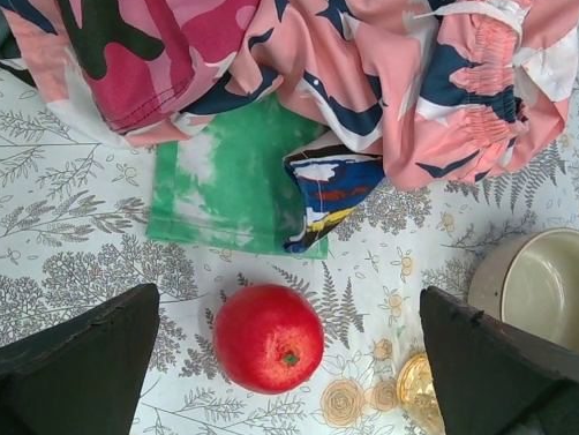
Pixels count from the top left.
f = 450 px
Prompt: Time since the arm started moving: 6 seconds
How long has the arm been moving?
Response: 6 seconds

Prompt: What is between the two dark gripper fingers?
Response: It is a round red fruit that looks like an apple.

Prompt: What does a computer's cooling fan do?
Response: It moves air to carry heat away from the parts inside.

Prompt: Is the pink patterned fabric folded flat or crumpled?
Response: Crumpled

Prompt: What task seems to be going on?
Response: Reaching to pick up the fruit

Prompt: Tell me the distance between the camera and the red apple @ [268, 338].
Response: About 11.7 inches from the camera.

